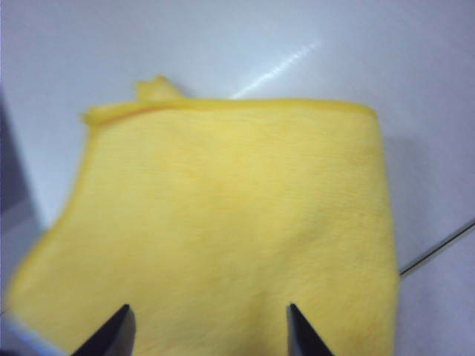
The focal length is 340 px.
Do you know how far the fingertips are from the rag at <230, 230>?
Answer: 6.7 cm
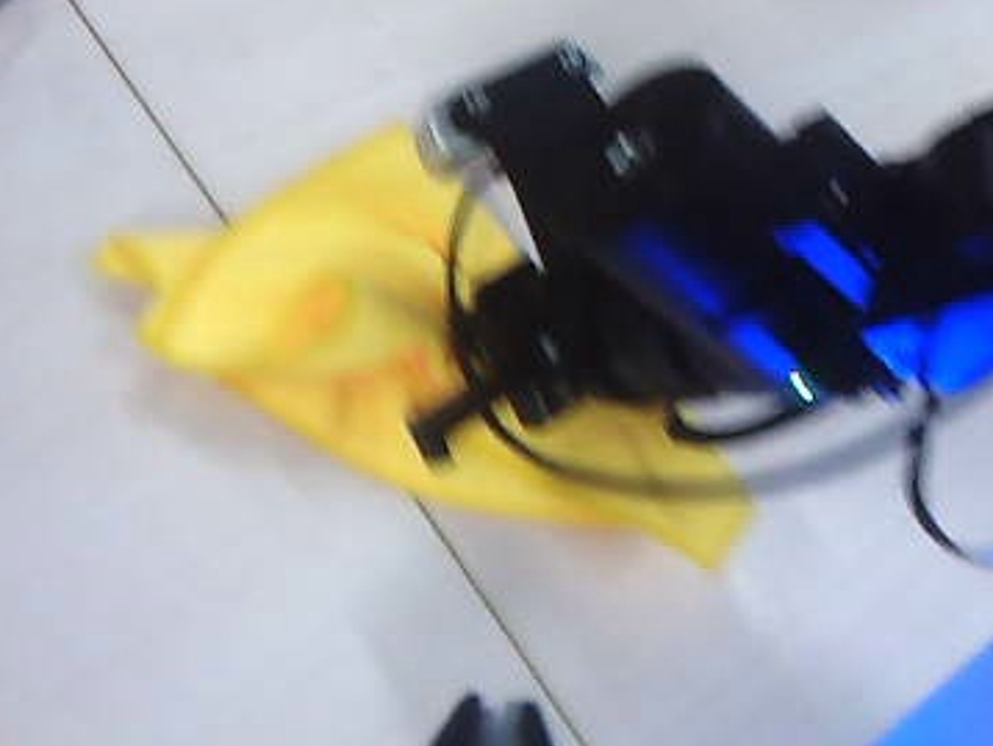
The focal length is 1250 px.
Do you know how far the fingertips are from the rag at <292, 295>?
Answer: 40.3 cm
